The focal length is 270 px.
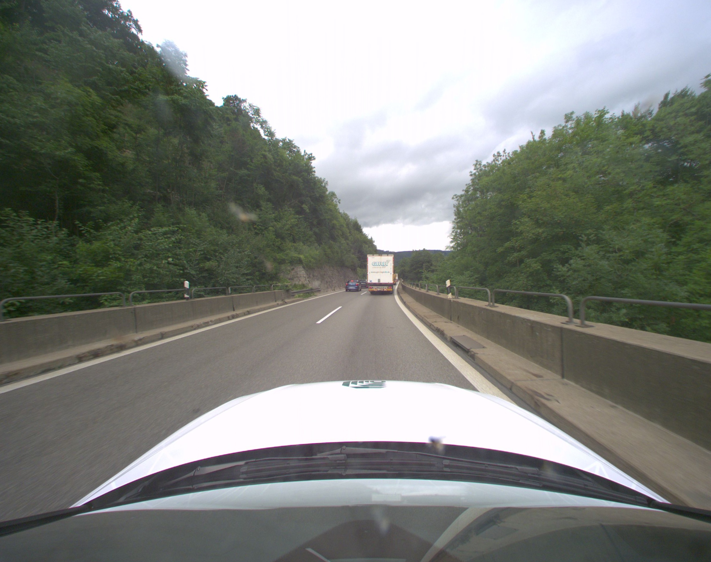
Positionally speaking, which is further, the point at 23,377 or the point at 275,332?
the point at 275,332

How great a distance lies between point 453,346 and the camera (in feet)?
20.1

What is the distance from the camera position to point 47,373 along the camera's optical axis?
4568mm

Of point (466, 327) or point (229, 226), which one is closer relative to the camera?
point (466, 327)

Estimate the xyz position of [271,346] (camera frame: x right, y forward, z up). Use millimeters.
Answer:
(-2101, 6291, -1563)

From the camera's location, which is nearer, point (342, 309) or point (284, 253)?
point (342, 309)

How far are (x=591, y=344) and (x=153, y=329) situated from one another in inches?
384

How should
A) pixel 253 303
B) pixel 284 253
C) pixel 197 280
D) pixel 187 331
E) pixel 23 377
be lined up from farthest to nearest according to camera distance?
pixel 284 253, pixel 197 280, pixel 253 303, pixel 187 331, pixel 23 377

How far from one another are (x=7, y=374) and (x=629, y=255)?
62.5 feet

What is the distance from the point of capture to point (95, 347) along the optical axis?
573 cm

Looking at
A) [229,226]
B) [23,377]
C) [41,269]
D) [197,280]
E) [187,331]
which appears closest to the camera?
[23,377]

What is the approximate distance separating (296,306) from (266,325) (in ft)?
22.0

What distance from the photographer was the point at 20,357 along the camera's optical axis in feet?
15.6

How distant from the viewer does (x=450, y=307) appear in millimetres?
8666

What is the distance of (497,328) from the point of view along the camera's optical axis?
544cm

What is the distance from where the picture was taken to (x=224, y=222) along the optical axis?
22949 millimetres

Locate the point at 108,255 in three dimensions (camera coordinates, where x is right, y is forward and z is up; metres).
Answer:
(-9.99, 10.54, 0.95)

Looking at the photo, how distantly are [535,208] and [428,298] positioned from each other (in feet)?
24.9

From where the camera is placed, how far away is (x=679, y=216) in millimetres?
11140

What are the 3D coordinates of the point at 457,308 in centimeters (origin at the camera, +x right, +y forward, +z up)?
(291, 801, -85)

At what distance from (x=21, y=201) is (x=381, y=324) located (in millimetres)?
17777

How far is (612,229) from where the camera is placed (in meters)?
12.9

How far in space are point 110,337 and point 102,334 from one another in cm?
23
